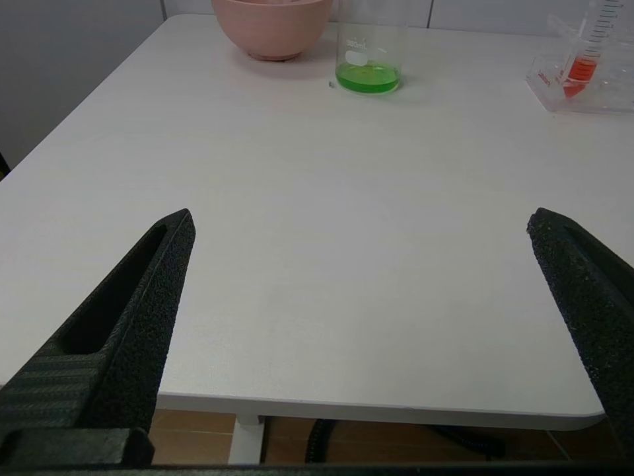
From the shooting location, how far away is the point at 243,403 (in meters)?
0.222

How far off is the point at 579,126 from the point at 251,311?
1.274 ft

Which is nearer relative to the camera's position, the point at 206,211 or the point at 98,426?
the point at 98,426

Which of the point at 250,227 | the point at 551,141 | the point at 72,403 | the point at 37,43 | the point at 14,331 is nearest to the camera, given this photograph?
the point at 72,403

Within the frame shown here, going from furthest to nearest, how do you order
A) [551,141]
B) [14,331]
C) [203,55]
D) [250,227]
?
[203,55] → [551,141] → [250,227] → [14,331]

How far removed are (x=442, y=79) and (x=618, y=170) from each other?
217 millimetres

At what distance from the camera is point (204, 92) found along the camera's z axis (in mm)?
461

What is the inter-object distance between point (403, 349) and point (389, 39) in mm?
344

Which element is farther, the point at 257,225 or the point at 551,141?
the point at 551,141

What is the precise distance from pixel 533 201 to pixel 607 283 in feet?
0.921

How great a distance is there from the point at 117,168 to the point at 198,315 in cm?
17.5

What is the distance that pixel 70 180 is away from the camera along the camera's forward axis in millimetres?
348

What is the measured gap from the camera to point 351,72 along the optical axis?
1.532ft

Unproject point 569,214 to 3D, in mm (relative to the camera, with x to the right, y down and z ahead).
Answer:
(201, -19, 330)

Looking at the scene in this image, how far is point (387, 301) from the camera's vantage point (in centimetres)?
26.6

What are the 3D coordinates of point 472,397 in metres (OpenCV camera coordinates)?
(0.082, 0.084, 0.221)

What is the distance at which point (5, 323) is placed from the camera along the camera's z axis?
251 mm

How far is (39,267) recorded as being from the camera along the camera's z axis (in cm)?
28.2

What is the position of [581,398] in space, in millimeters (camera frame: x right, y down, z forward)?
(141, 85, 220)

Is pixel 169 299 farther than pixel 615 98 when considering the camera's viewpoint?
No

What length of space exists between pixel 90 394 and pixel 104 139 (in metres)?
0.377

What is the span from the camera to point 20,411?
0.216 ft

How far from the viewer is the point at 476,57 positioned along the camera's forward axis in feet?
1.787
